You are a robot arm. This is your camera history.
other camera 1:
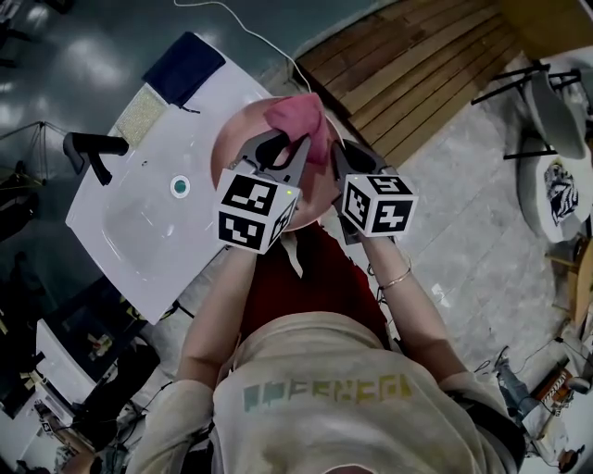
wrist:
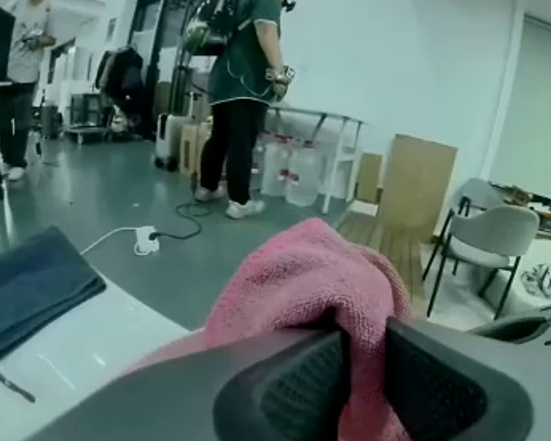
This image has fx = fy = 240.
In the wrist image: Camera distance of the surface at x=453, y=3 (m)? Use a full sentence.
The surface at x=453, y=3 has a depth from the camera of 1.34 m.
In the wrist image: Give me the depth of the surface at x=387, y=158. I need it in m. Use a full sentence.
Seen from the camera, the surface at x=387, y=158 lies at a depth of 2.06 m.
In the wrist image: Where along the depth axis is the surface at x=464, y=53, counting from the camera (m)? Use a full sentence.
The distance between the camera and the surface at x=464, y=53 comes out to 1.45 m.
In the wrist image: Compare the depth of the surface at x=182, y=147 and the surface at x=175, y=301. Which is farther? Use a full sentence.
Comparing how far the surface at x=182, y=147 and the surface at x=175, y=301 are from the camera, the farther is the surface at x=182, y=147.
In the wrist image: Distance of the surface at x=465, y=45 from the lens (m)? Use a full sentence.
The camera sees the surface at x=465, y=45 at a depth of 1.42 m.
